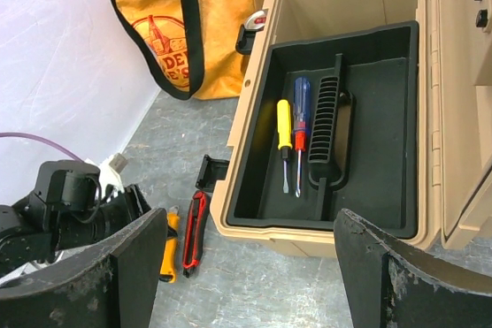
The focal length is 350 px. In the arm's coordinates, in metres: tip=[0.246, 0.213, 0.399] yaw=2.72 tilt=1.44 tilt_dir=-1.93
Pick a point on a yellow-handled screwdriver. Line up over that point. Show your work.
Yellow-handled screwdriver: pixel (284, 112)
Going straight down, the gripper lands at: (370, 326)
Error right in the picture ≈ -0.051 m
Error up in the picture ≈ 0.263 m
Picture right, in the arm's axes = (cos(yaw), sin(yaw)) = (cos(2.72), sin(2.72)) = (-0.912, 0.409)
Picture up, in the arm's axes = (-sin(yaw), cos(yaw)) = (-0.409, -0.912)
Move = error right × picture right + error up × picture up = -0.051 × (-0.912, 0.409) + 0.263 × (-0.409, -0.912) = (-0.061, -0.261) m
New position = tip + move = (0.246, 0.213) + (-0.061, -0.261) = (0.185, -0.048) m
Length of the move = √((-0.061)² + (-0.261)²) = 0.268 m
Lined up already (within 0.02 m)? 0.268 ≥ 0.02, so no
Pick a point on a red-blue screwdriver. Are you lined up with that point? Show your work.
Red-blue screwdriver: pixel (302, 103)
Going straight down, the gripper lands at: (370, 326)
Error right in the picture ≈ -0.025 m
Error up in the picture ≈ 0.271 m
Picture right, in the arm's axes = (cos(yaw), sin(yaw)) = (cos(2.72), sin(2.72)) = (-0.912, 0.409)
Picture up, in the arm's axes = (-sin(yaw), cos(yaw)) = (-0.409, -0.912)
Move = error right × picture right + error up × picture up = -0.025 × (-0.912, 0.409) + 0.271 × (-0.409, -0.912) = (-0.088, -0.257) m
New position = tip + move = (0.246, 0.213) + (-0.088, -0.257) = (0.158, -0.044) m
Length of the move = √((-0.088)² + (-0.257)²) = 0.272 m
Lined up (within 0.02 m)? 0.272 ≥ 0.02, so no
